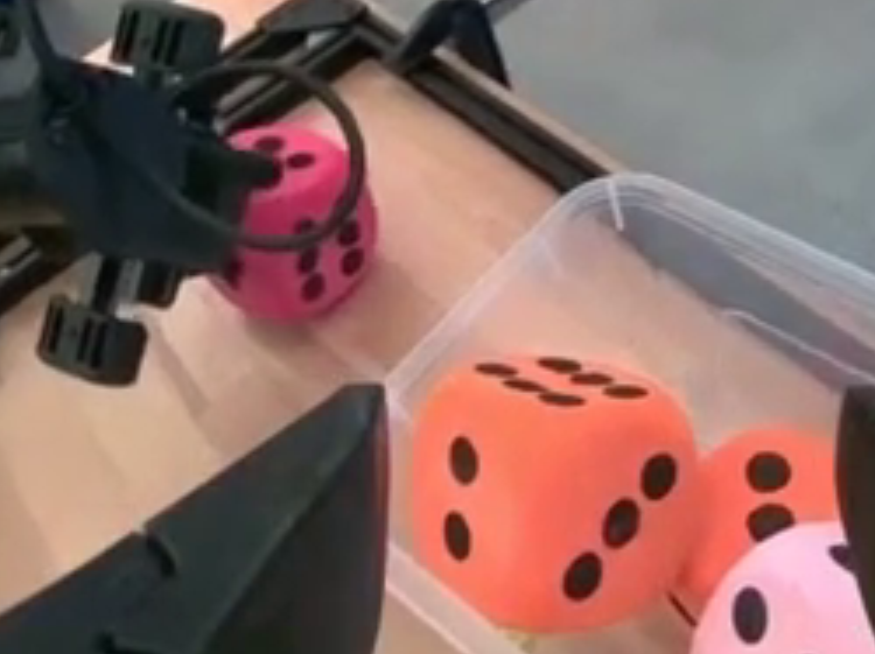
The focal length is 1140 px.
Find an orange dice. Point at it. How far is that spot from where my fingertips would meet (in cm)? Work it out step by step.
Where the fingertips would meet: pixel (629, 435), depth ≈ 10.9 cm
Orange dice: pixel (551, 445), depth ≈ 37.4 cm
Ahead = object depth − fingertip depth = 37.4 − 10.9 = 26.5 cm
Right of the fingertips ≈ 0.0 cm
Down from the fingertips ≈ 4.8 cm
Distance = √(ahead² + right² + down²) = √(26.5² + 0.0² + 4.8²) = 26.9 cm
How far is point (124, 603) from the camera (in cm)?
6.4
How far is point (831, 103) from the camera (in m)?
1.849
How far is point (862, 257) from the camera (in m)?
1.641
